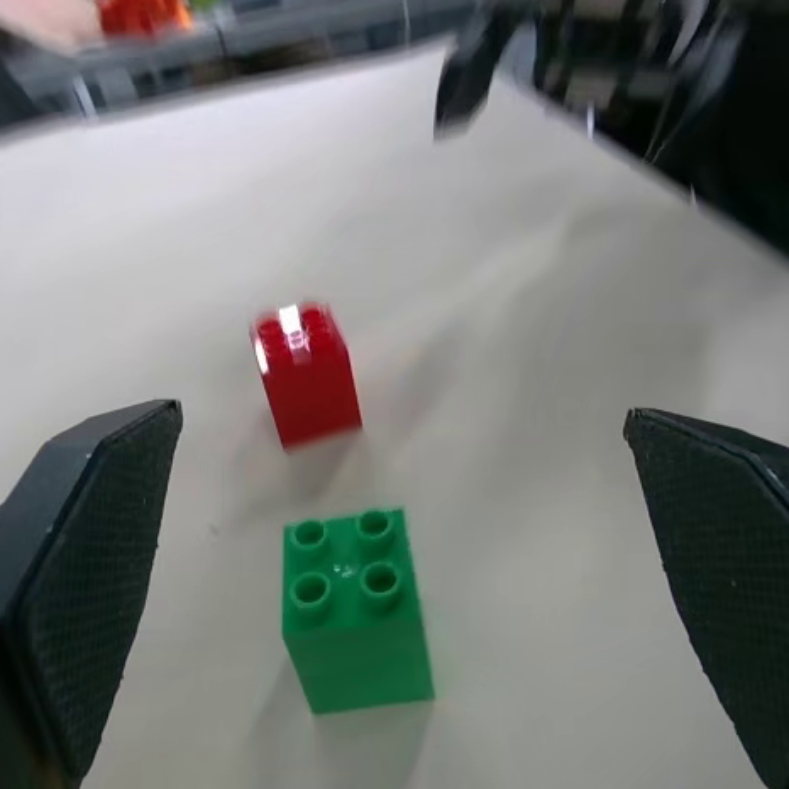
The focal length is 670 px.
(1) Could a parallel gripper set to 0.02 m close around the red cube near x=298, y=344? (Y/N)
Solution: N
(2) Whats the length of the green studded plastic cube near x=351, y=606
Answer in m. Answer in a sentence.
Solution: The longest visible dimension of the green studded plastic cube near x=351, y=606 is 0.05 m.
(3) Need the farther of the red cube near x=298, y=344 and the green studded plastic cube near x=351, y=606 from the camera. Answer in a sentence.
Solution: Looking at the red cube near x=298, y=344 and the green studded plastic cube near x=351, y=606, the one further back is the red cube.
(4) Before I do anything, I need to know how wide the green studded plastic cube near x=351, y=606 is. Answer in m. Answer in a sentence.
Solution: The green studded plastic cube near x=351, y=606 has a width of 0.03 m.
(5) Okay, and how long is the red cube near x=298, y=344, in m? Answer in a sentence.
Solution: Measured end to end, the red cube near x=298, y=344 is approximately 0.05 m.
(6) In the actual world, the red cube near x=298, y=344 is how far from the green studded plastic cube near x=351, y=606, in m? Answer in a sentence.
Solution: The actual distance between the red cube near x=298, y=344 and the green studded plastic cube near x=351, y=606 is close to 0.11 m.
